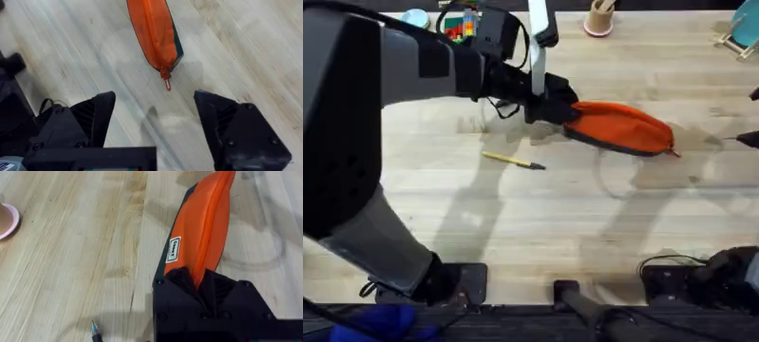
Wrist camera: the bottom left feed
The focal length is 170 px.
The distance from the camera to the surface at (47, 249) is 0.282 m.
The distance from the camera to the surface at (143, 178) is 0.356 m.
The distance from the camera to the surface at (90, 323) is 0.235 m.
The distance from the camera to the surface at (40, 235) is 0.293 m.
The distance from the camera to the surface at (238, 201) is 0.334 m.
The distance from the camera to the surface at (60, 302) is 0.247 m.
